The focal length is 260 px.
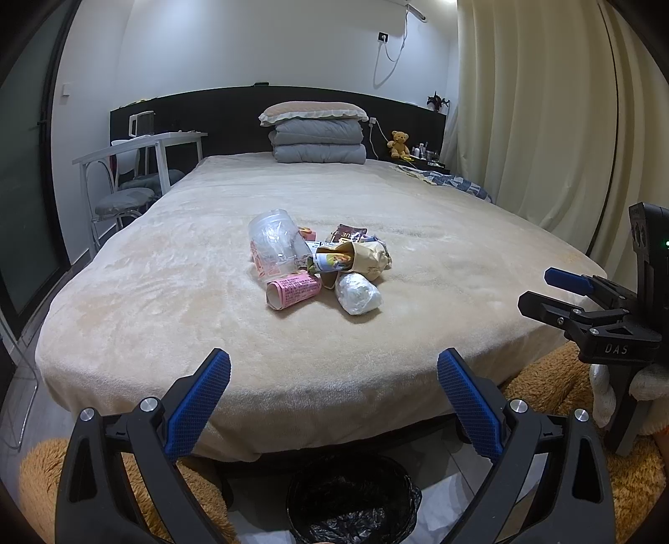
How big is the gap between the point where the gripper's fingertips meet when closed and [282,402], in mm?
130

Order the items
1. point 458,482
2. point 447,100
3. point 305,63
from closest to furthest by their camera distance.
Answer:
1. point 458,482
2. point 305,63
3. point 447,100

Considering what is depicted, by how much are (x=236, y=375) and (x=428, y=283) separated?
11.48 inches

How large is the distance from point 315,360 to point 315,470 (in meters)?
0.409

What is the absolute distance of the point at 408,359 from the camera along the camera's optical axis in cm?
26.6

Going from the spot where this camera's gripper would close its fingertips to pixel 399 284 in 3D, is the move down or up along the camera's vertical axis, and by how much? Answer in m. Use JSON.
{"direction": "up", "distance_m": 0.028}

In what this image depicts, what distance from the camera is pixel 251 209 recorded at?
549 millimetres

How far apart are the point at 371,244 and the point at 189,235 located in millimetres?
318

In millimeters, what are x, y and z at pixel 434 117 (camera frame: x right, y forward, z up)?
(947, 2006, 1561)

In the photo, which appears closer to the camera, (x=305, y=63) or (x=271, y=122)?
(x=271, y=122)

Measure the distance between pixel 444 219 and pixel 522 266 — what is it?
0.249m

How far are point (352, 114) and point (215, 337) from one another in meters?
1.670

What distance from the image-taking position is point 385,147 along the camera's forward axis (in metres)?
2.038

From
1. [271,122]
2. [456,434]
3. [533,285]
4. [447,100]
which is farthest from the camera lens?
[447,100]

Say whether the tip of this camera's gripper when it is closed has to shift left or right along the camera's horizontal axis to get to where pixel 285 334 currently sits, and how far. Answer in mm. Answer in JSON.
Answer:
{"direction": "left", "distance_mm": 52}

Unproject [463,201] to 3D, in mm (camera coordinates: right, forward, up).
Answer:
(548, 984, 338)

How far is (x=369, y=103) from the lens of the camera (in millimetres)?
1815

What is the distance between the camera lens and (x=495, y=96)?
1.285 metres

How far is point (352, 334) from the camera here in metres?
0.277

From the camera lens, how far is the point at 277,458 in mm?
458

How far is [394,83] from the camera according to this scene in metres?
1.784

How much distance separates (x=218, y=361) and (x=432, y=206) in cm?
76.8

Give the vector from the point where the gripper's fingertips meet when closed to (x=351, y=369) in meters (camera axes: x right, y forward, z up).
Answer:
(0.015, 0.116, -0.054)

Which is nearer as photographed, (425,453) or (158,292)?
(158,292)

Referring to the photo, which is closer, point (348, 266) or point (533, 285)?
point (348, 266)

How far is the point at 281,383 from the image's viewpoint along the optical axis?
222 mm

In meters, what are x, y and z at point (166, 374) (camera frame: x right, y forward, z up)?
(-0.160, 0.193, -0.089)
